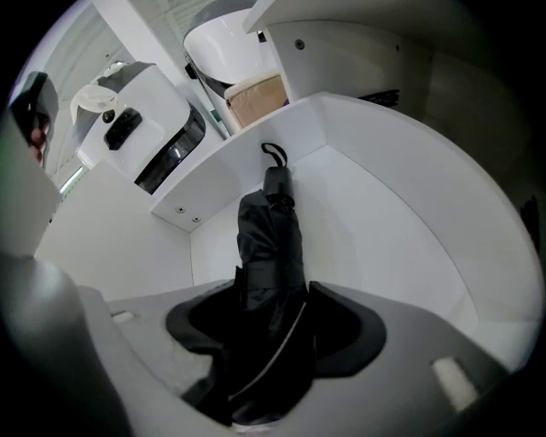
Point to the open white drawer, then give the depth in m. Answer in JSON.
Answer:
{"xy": [384, 231], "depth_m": 0.108}

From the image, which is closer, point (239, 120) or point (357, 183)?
point (357, 183)

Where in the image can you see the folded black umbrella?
(271, 248)

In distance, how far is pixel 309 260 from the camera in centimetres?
12.8

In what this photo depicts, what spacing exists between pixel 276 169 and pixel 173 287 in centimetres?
20.5

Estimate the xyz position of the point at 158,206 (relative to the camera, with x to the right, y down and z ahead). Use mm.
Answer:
(-171, -17, 154)

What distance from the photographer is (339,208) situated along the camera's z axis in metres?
0.138

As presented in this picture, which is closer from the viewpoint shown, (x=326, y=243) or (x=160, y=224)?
(x=326, y=243)

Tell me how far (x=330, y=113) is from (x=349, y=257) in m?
0.175

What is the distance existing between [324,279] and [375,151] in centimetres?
14.6

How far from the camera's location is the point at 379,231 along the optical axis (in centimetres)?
11.1

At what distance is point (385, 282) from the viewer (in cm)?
9.0

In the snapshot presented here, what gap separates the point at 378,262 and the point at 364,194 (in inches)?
3.09

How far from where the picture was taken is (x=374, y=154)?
0.114 meters

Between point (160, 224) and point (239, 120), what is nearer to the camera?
point (160, 224)

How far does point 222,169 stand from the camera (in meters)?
0.163

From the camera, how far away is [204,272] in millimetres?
169

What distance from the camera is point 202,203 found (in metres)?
0.188

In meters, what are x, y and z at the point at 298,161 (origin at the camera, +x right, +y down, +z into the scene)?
(0.040, -0.089, 0.194)
